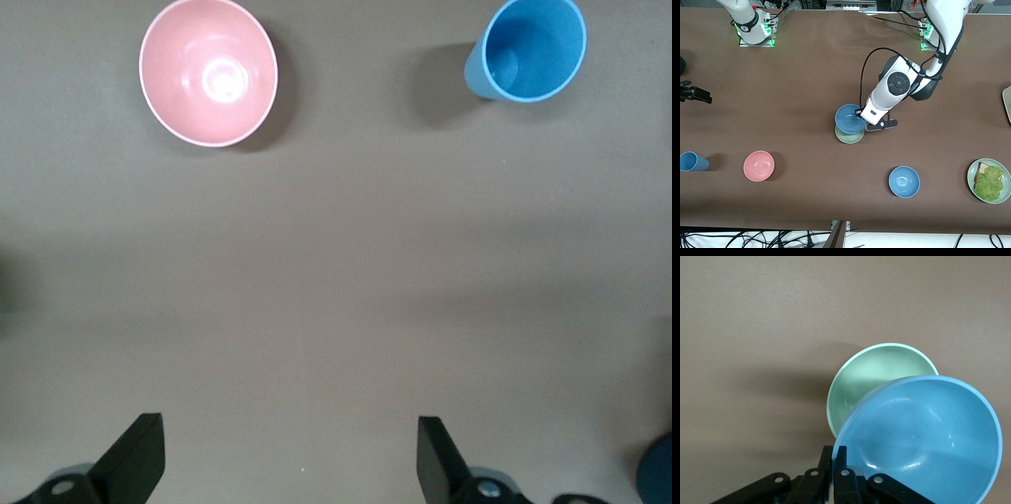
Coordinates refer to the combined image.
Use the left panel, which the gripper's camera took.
- Advance the TCP 150 mm along its approach direction: would it remain short of the pink bowl seen at 207,72?
- Yes.
- In the approach direction, what's the distance between the fingertips and the blue cup seen at 527,49? In mm, please.
- 286 mm.
- Relative to the hand, does the pink bowl seen at 207,72 fall on the left or right?
- Left.
- My fingers vs the blue cup seen at 527,49: how far apart, left to right? In mm, please.
- 216 mm to the right.
